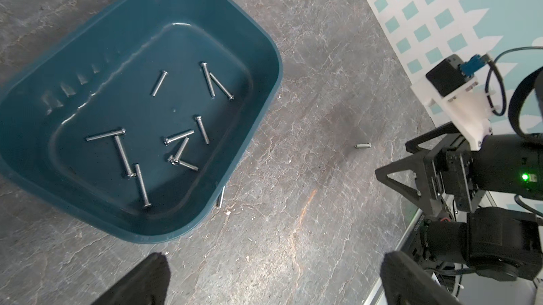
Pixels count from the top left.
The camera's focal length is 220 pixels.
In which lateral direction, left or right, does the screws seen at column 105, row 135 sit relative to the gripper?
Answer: left
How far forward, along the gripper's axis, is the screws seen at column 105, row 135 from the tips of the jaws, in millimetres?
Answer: 136 millimetres
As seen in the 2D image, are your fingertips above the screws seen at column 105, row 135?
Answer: no
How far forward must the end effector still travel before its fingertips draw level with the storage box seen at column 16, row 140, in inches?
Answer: 3 inches
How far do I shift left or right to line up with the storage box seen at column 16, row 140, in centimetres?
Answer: 19 centimetres left
